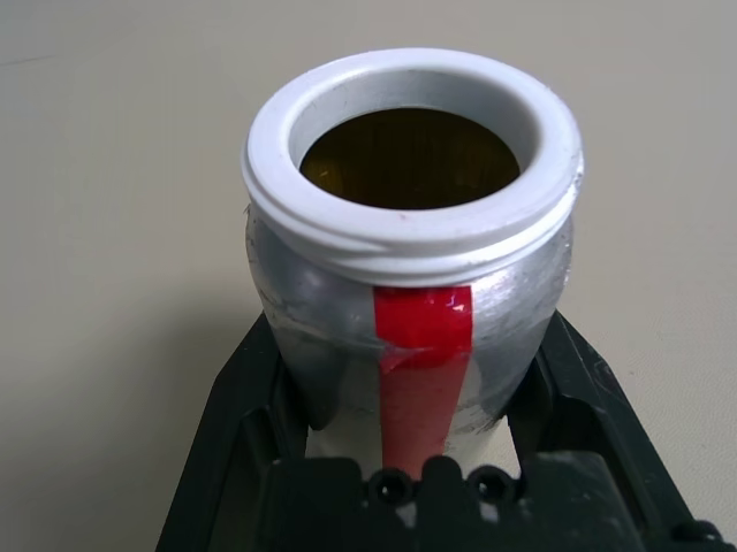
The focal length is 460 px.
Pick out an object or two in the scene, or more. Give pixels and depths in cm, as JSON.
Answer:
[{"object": "silver-grey bottle", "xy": [415, 265], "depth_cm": 5.6}]

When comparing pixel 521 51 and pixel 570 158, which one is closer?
pixel 570 158

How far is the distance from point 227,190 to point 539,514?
198 millimetres

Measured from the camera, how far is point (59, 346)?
0.173 m

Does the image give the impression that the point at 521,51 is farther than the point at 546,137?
Yes

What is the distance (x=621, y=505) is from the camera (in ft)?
0.187

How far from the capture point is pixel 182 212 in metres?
0.211

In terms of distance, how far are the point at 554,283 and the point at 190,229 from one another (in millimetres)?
176

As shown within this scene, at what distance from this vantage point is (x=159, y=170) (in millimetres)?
230

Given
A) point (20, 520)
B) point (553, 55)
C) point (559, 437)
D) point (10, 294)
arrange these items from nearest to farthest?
point (559, 437), point (20, 520), point (10, 294), point (553, 55)

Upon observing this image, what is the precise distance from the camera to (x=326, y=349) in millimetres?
68

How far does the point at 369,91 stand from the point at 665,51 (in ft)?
0.880

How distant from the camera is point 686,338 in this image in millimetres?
158

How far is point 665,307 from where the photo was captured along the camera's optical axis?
0.166m

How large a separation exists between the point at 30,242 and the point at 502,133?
0.729 feet

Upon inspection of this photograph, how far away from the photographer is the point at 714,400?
0.145m

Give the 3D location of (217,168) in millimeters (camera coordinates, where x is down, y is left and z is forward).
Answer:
(-56, 77, 227)

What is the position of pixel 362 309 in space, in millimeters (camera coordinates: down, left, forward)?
(4, 1, 62)
